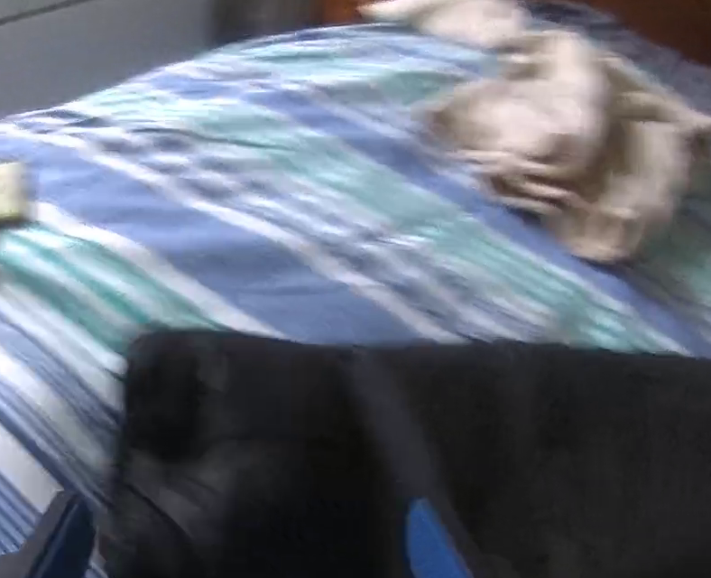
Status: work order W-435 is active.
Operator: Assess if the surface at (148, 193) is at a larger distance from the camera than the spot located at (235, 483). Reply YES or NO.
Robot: YES
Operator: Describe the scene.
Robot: A surface covered with blue, green and white striped fabric, probably a bed, fills most of the blurry view. A crumpled beige cloth lies at the upper right, and a large black item takes up the lower part. Blue-tipped gripper fingers show at the bottom edge, and a small pale yellowish object is partly visible at the left.
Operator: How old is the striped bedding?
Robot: I can't tell its age from the photo.
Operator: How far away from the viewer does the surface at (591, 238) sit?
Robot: 41.1 centimetres
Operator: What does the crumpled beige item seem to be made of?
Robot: It seems to be made of soft fabric.
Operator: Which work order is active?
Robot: W-435
